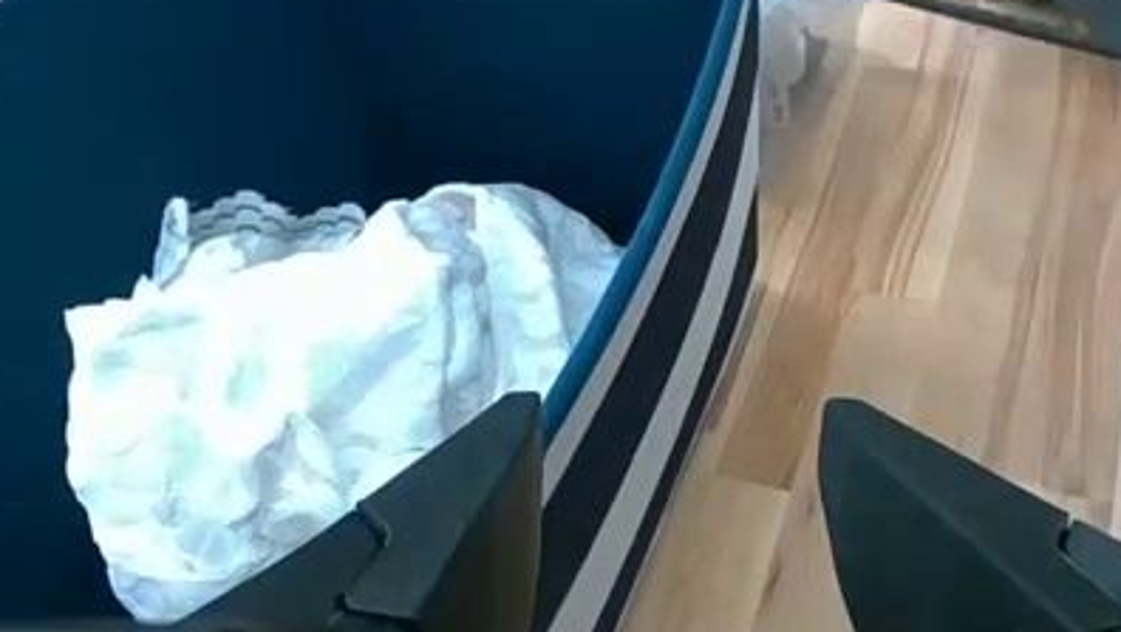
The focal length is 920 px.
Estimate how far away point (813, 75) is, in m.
0.57
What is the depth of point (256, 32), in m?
0.46
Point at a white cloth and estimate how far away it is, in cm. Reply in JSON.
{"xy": [318, 338], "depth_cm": 32.8}
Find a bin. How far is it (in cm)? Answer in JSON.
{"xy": [369, 15], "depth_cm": 46.5}
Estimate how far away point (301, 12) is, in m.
0.47
